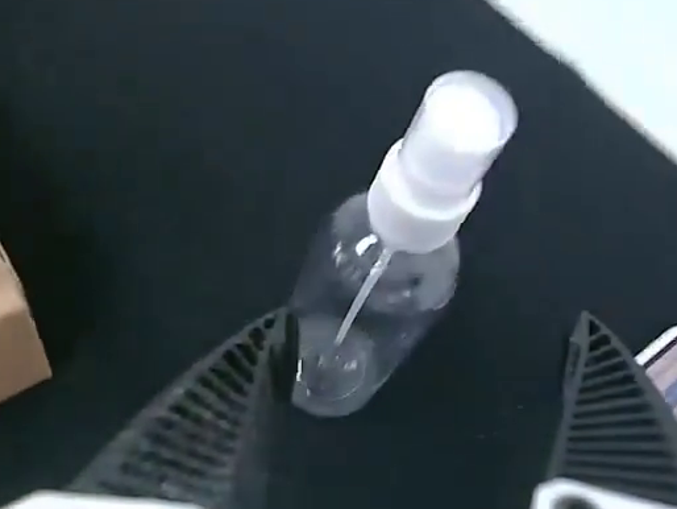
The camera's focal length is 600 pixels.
- is the spot at pixel (534, 61) nearer to camera compared to the spot at pixel (108, 257)
Yes or no?
- no
- How distant is the spot at pixel (108, 257) from the spot at pixel (534, 61) in centimeters? Reply in plain English.
- 26.2 cm or so.
- Who's closer to the camera, the spot at pixel (648, 149) or the spot at pixel (199, 87)? Reply in plain English.
- The spot at pixel (199, 87).
- Estimate the camera's range to the spot at pixel (509, 297). I need it in centimeters. Reply in plain English.
- 26.3 cm, roughly.
